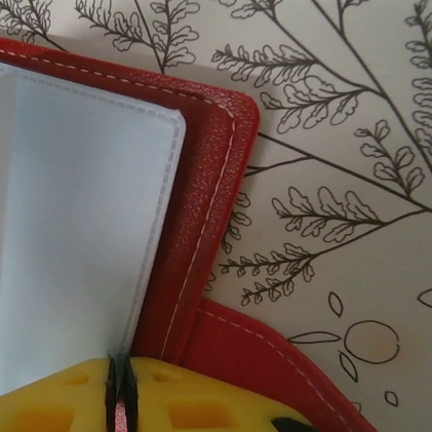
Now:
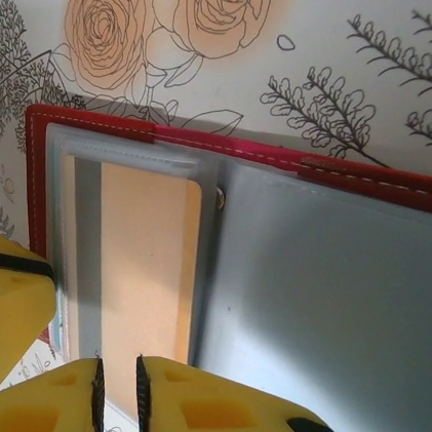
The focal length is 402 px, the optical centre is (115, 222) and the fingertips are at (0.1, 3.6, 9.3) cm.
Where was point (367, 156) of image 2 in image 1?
[51, 41]
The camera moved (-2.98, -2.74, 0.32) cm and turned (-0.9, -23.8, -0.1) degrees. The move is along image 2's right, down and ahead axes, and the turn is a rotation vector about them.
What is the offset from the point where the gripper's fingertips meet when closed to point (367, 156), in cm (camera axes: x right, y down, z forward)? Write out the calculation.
In image 1: (51, 41)
Lens distortion: small
Without the rotation = (51, 41) rotated by (0.9, 23.8, 0.1) degrees = (221, 29)
Parallax in x = 221 - 367 = -146 px
Pixels from centre = 221 - 115 = 106 px
Depth = (focal length * move right - pixels from centre * move ahead) / parallax = (402 * (-2.98) - 106 * 0.32) / (-146) = (-1197.96 - 33.92) / (-146) = -1231.88 / (-146) = 8.4 cm
Right of the camera = (x - centre x) * depth / focal length = (367 - 115) * 8.4 / 402 = 5.3 cm
Down from the camera = (y - centre y) * depth / focal length = (156 - 222) * 8.4 / 402 = -1.4 cm
Offset = (right, down, depth) - fingertips = (5.3, -1.4, 8.4) - (0.1, 3.6, 9.3) = (5.2, -5.0, -0.9) cm
Would the fingertips close on that exact spot? no
